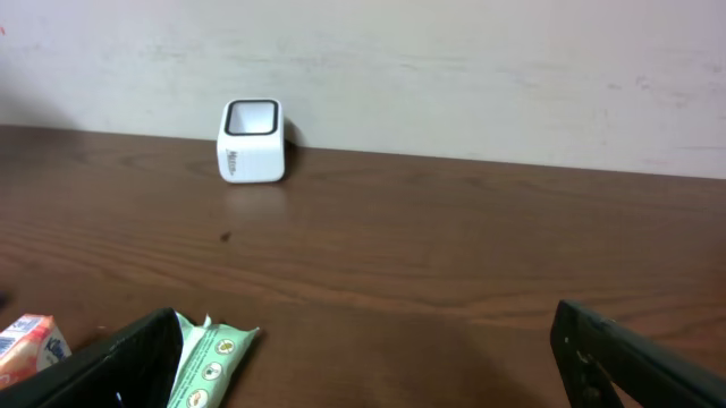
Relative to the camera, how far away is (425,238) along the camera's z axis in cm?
41.4

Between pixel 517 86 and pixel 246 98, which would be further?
pixel 246 98

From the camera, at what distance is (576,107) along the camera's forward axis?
0.544 meters

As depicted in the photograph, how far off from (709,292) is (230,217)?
19.80 inches

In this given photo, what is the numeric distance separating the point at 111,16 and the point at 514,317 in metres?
0.701

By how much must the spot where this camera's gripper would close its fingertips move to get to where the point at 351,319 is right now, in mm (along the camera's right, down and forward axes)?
(-7, 64, 217)

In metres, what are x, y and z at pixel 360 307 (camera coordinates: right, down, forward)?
(0.000, 0.093, 0.324)

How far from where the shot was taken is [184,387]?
9.00 inches

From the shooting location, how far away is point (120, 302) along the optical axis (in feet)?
1.054

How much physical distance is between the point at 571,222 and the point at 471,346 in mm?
251

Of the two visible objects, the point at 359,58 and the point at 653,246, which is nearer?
the point at 653,246

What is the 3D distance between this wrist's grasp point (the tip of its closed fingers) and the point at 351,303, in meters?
0.239

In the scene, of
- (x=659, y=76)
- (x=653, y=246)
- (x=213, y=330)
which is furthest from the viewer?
(x=659, y=76)

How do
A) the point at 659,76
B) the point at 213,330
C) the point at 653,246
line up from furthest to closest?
the point at 659,76 → the point at 653,246 → the point at 213,330

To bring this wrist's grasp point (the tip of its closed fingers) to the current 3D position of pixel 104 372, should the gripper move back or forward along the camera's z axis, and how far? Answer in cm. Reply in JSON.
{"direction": "back", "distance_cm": 2.7}

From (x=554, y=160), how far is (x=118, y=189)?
64.5cm

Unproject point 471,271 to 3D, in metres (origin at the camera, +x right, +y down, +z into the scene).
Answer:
(0.112, 0.069, 0.368)

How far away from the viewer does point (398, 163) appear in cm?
58.6

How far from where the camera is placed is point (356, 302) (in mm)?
329

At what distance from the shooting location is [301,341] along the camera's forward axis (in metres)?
0.291

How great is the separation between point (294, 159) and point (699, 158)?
62.2 cm

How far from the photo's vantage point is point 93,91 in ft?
2.092

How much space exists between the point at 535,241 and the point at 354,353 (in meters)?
0.251

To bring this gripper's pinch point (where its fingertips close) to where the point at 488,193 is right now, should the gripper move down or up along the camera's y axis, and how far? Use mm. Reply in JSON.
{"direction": "up", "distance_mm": 48}

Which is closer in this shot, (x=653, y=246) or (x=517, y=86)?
(x=653, y=246)

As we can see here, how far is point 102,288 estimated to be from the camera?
335 millimetres

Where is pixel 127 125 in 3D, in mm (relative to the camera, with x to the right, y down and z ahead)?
(-420, -140, 661)
